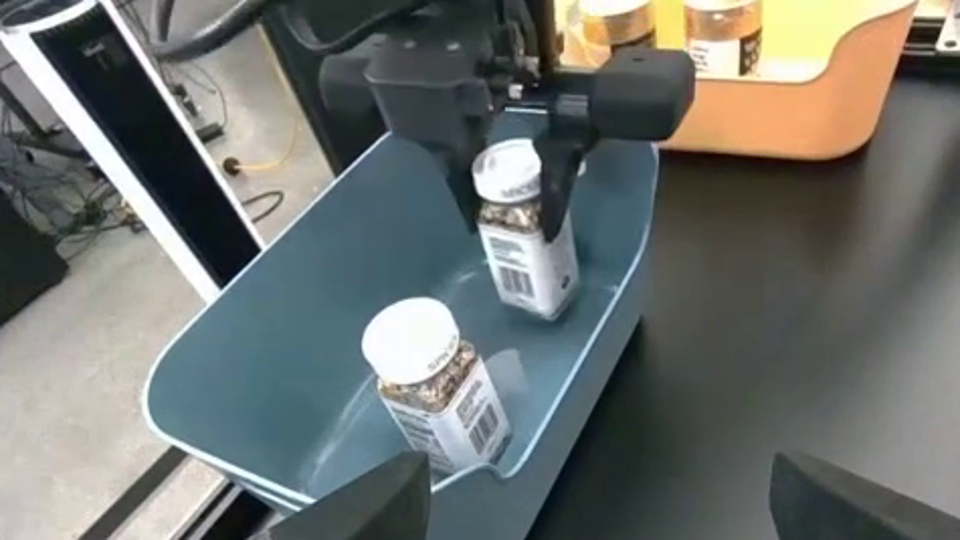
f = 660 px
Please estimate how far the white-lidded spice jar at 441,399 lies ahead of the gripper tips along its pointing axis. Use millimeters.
197 millimeters.
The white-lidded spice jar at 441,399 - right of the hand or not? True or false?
False.
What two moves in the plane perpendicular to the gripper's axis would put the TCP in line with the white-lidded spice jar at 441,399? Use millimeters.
Left 60 millimeters, down 70 millimeters.
